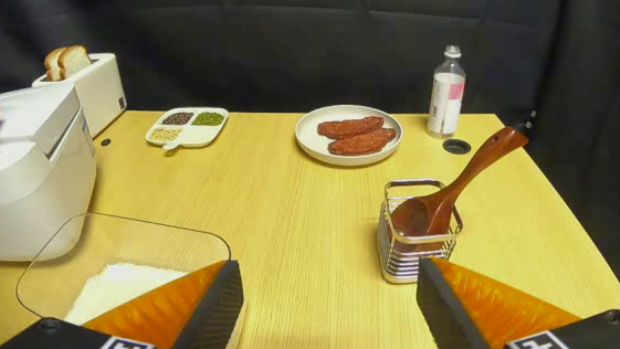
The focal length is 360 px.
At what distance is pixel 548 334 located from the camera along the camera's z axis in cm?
7.1

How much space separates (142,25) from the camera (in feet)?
2.328

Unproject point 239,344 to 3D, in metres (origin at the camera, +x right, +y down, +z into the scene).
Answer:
(-0.075, 0.206, 0.326)

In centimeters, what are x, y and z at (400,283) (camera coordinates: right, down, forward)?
(10.3, 14.9, 38.8)

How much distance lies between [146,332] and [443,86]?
653 mm

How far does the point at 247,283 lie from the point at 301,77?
23.70 inches

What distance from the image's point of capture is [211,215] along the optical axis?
0.504 meters

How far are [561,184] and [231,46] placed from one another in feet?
3.343

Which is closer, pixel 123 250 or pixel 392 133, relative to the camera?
pixel 123 250

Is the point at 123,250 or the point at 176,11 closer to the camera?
the point at 123,250

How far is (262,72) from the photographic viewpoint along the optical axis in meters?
0.816

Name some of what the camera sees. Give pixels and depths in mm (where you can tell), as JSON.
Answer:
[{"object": "wire chopstick holder", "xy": [417, 246]}, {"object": "small bottle", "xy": [445, 95], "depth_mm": 621}, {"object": "wooden spoon", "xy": [464, 180], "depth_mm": 349}, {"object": "bare wooden tabletop", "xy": [303, 224], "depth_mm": 488}]

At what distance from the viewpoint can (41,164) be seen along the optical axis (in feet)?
1.064

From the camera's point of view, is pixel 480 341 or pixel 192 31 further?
pixel 192 31

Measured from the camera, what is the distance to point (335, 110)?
73.9 cm

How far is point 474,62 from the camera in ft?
2.730

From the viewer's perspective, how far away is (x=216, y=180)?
0.578 meters

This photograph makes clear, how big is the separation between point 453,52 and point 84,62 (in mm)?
762
